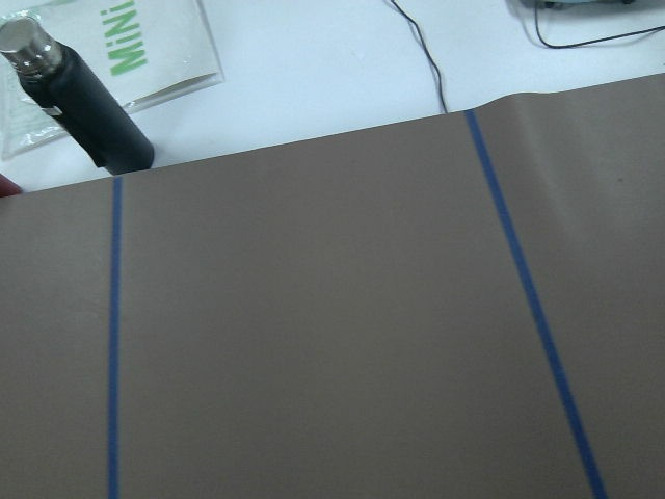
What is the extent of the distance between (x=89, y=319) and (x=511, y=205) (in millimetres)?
437

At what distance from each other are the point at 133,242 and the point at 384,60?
16.86 inches

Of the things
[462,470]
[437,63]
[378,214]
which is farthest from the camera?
[437,63]

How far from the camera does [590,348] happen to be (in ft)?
1.373

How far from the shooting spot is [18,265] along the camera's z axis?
0.521m

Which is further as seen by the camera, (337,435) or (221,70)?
(221,70)

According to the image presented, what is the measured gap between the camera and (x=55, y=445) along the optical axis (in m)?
0.443

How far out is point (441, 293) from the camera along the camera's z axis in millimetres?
454

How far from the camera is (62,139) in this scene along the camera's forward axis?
70.4 centimetres

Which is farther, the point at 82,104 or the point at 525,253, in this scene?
the point at 82,104

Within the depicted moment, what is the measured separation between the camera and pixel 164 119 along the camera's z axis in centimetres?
69.8

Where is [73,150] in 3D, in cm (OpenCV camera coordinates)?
(-37.3, -14.7, 69.3)

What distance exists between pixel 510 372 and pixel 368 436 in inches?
5.31

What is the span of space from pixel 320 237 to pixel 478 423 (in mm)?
225

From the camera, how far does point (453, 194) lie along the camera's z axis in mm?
491

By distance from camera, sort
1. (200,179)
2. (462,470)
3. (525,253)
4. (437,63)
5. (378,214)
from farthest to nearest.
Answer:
(437,63)
(200,179)
(378,214)
(525,253)
(462,470)

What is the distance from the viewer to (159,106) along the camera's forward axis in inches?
27.85

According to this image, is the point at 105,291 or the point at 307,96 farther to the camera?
the point at 307,96

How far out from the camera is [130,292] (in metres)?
0.493

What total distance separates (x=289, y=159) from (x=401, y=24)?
33.3 centimetres

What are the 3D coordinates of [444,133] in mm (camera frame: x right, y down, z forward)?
(119, -128, 519)

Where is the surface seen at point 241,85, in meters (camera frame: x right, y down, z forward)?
(-0.133, -0.243, 0.705)

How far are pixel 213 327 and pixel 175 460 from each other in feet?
0.394
